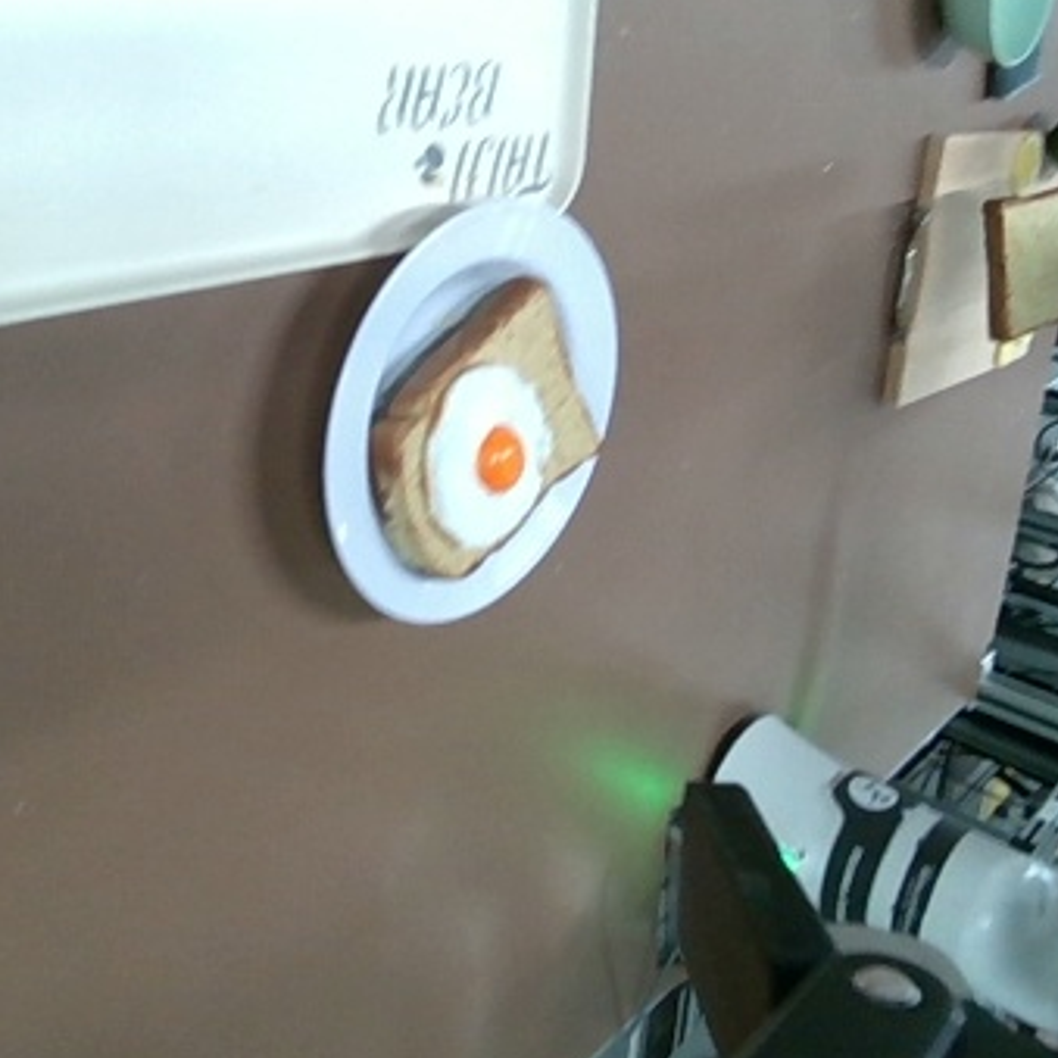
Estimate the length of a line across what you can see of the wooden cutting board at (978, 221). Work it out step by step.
Real span: about 23.7 cm
Opposite edges: (951, 385), (994, 129)
Span in the image = sqrt((994 - 951)^2 + (385 - 129)^2) = 260 px
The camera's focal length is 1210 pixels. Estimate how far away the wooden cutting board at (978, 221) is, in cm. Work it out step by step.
Depth = focal length * real span / span in the image = 1210 * 23.7 / 260 = 110.3 cm
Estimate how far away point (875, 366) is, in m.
1.044
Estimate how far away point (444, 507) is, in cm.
58.7
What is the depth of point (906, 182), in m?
1.002
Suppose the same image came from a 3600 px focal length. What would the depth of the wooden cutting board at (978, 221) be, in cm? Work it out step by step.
Depth = focal length * real span / span in the image = 3600 * 23.7 / 260 = 328.2 cm
